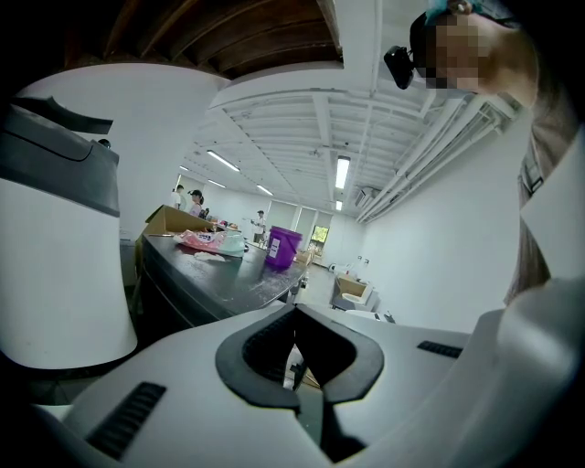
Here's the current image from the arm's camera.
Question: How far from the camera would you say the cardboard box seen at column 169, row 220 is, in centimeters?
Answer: approx. 77.8 centimeters

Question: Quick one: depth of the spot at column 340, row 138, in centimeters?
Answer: approx. 182.3 centimeters

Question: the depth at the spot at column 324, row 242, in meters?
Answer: approx. 4.098 meters

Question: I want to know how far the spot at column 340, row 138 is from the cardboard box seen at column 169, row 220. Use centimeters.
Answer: approx. 238.8 centimeters

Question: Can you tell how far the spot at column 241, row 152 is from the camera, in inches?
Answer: approx. 116.7 inches

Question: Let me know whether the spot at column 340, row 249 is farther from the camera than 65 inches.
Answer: yes

